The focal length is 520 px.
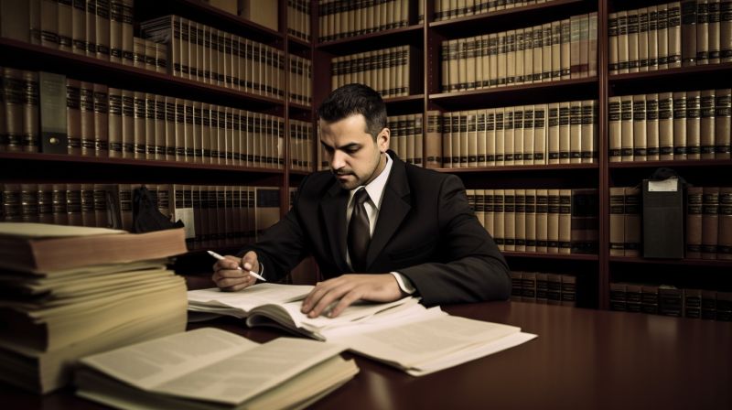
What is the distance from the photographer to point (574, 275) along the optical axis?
262 cm

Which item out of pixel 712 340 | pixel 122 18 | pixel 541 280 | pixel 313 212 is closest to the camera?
pixel 712 340

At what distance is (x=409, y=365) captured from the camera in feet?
2.16

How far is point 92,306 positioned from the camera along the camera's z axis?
2.06 ft

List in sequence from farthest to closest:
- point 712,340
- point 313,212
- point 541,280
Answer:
point 541,280 → point 313,212 → point 712,340

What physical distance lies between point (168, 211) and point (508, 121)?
5.49ft

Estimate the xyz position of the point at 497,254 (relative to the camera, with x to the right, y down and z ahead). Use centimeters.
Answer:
(34, 13, 134)

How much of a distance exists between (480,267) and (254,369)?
2.44 ft

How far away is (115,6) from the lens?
209 centimetres

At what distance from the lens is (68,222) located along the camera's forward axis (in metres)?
1.95

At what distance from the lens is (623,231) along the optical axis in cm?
237

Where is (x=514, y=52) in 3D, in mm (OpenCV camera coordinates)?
(746, -764, 2623)

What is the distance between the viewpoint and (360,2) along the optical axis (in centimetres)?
303

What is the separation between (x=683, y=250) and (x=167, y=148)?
2.25 meters

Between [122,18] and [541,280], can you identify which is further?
[541,280]

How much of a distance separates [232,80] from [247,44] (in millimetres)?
218

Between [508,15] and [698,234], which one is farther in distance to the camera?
[508,15]

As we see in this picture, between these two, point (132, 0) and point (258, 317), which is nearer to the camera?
point (258, 317)

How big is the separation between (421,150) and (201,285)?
5.58 ft

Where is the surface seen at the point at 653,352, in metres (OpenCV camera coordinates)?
(0.42, 0.21, 0.76)

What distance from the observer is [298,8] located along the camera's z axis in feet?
10.1

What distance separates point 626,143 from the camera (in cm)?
236

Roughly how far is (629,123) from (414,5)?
135 centimetres
